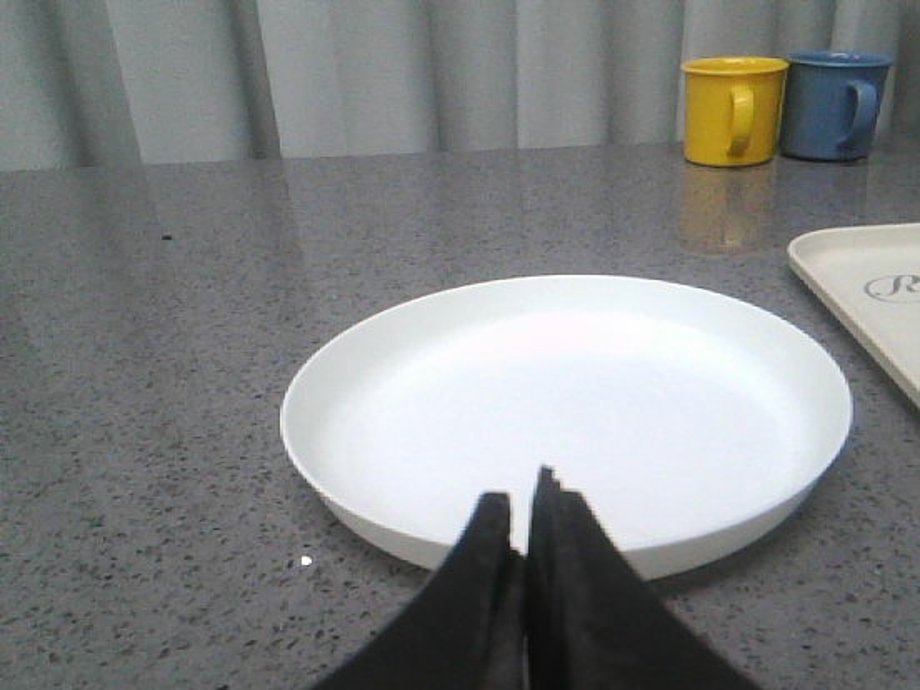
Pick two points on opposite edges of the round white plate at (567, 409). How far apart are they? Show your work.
Physical size ≈ 16.9 cm
Edge pixels: (281, 411), (847, 437)
Size in pixels = sqrt((847 - 281)^2 + (437 - 411)^2) = 567 px
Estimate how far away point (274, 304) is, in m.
0.396
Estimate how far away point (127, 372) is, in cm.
33.5
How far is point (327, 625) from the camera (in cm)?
20.1
